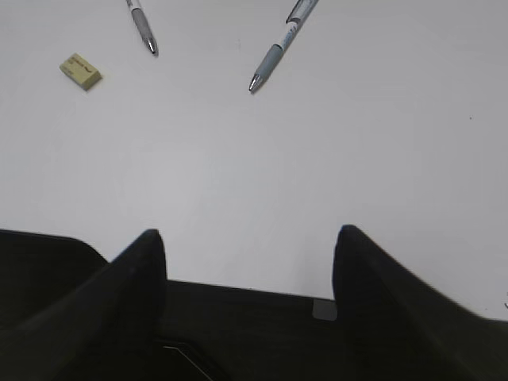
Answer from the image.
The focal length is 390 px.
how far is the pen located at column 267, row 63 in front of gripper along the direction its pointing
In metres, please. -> 0.277 metres in the pointing direction.
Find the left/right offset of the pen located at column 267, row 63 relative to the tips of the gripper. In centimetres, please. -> 2.0 centimetres to the right, more or less.
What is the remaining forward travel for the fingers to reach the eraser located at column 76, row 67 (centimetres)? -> 27.8 centimetres ahead.
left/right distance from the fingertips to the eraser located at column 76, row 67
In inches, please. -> 6.2 inches to the left to line up with the eraser located at column 76, row 67.
